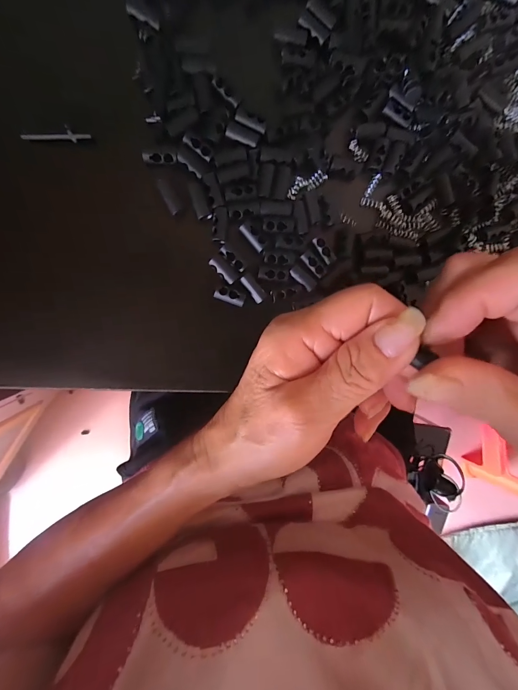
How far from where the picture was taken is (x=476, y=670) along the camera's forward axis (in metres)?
0.158

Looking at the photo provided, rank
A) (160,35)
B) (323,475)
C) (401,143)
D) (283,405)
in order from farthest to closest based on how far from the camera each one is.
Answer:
1. (323,475)
2. (401,143)
3. (160,35)
4. (283,405)

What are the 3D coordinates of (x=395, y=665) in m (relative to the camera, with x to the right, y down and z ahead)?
(0.068, 0.161, 0.157)

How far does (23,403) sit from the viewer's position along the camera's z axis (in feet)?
2.141

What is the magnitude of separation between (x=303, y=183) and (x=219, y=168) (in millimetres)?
48

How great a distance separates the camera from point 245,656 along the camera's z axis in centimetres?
15.8

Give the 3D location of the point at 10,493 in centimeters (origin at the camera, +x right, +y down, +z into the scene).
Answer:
(-73.8, 44.3, 93.3)

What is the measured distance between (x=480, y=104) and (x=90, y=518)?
1.113 ft

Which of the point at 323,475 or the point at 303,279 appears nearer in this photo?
the point at 303,279

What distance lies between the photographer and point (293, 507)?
10.24 inches

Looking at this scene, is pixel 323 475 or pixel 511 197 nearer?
pixel 511 197

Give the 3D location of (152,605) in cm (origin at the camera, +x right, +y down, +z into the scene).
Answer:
(-6.0, 14.8, 17.8)

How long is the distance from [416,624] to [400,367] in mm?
155

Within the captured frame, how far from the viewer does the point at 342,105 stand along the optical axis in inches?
6.99

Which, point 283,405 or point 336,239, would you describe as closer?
point 283,405

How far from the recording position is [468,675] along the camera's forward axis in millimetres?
156

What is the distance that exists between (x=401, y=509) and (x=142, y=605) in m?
0.210

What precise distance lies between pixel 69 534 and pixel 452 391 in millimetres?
225

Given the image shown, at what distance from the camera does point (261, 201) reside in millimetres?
177

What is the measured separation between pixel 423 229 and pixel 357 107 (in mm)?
81

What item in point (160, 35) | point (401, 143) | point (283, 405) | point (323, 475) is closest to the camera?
point (283, 405)

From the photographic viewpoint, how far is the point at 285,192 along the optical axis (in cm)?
18.1

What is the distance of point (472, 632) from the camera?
0.176 m
